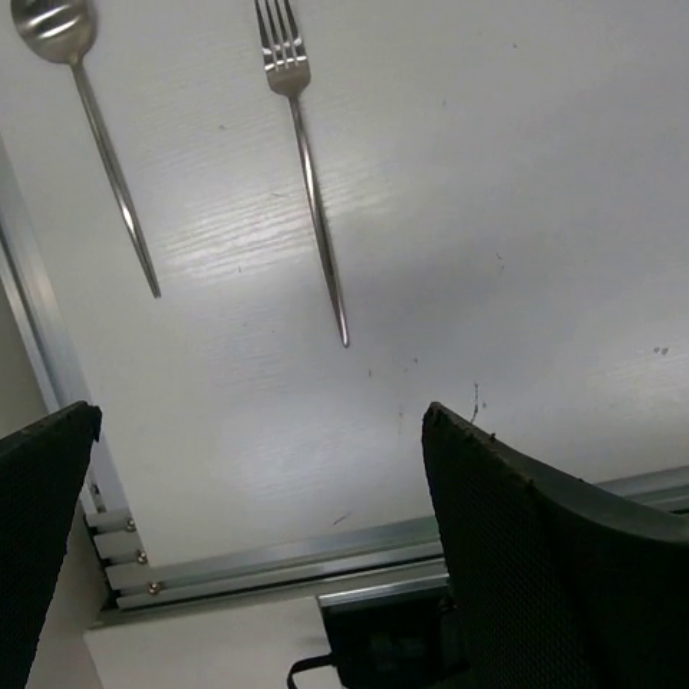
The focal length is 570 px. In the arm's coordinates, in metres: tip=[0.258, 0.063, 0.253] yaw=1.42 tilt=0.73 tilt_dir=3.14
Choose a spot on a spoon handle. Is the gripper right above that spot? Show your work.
Spoon handle: pixel (94, 114)
Where the gripper would land: (315, 317)
Gap right in the image: about -0.148 m
Gap up in the image: about 0.134 m
Image right, in the arm's axes = (cos(yaw), sin(yaw)) = (cos(1.42), sin(1.42)) = (0.150, 0.989)
Image up, in the arm's axes = (-sin(yaw), cos(yaw)) = (-0.989, 0.150)
Move = gap right * image right + gap up * image up = -0.148 * (0.150, 0.989) + 0.134 * (-0.989, 0.150) = (-0.155, -0.126) m
Goal = tip + move = (0.258, 0.063) + (-0.155, -0.126) = (0.103, -0.063) m
Length of the move = sqrt((-0.155)^2 + (-0.126)^2) = 0.200 m
Lined up (within 0.02 m)? 0.200 >= 0.02, so no
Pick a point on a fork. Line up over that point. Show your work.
Fork: pixel (287, 71)
Where the gripper would land: (315, 317)
Gap right in the image: about -0.020 m
Gap up in the image: about 0.157 m
Image right, in the arm's axes = (cos(yaw), sin(yaw)) = (cos(1.42), sin(1.42)) = (0.150, 0.989)
Image up, in the arm's axes = (-sin(yaw), cos(yaw)) = (-0.989, 0.150)
Move = gap right * image right + gap up * image up = -0.020 * (0.150, 0.989) + 0.157 * (-0.989, 0.150) = (-0.158, 0.004) m
Goal = tip + move = (0.258, 0.063) + (-0.158, 0.004) = (0.100, 0.067) m
Length of the move = sqrt((-0.158)^2 + 0.004^2) = 0.158 m
Already lined up (within 0.02 m)? 0.158 >= 0.02, so no
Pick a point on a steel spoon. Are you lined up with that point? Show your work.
Steel spoon: pixel (55, 27)
Where the gripper would land: (315, 317)
Gap right in the image: about -0.164 m
Gap up in the image: about 0.183 m
Image right, in the arm's axes = (cos(yaw), sin(yaw)) = (cos(1.42), sin(1.42)) = (0.150, 0.989)
Image up, in the arm's axes = (-sin(yaw), cos(yaw)) = (-0.989, 0.150)
Move = gap right * image right + gap up * image up = -0.164 * (0.150, 0.989) + 0.183 * (-0.989, 0.150) = (-0.206, -0.135) m
Goal = tip + move = (0.258, 0.063) + (-0.206, -0.135) = (0.052, -0.072) m
Length of the move = sqrt((-0.206)^2 + (-0.135)^2) = 0.246 m
Lined up (within 0.02 m)? 0.246 >= 0.02, so no
